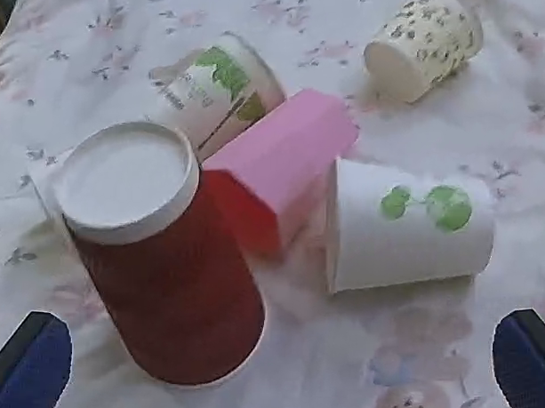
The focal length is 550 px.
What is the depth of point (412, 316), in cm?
27.5
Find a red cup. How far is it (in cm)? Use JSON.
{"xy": [167, 269], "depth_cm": 21.2}
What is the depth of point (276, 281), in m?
0.310
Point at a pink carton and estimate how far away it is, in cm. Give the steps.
Position in the image: (266, 177)
Endpoints: (254, 124), (315, 203)
Size in pixels = √((315 − 254)² + (203 − 124)²) = 100 px
True size ≈ 5.8 cm
Distance from the camera = focal length × true size ÷ size in pixels = 550 × 5.8 ÷ 100 = 31.9 cm
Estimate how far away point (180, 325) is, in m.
0.234
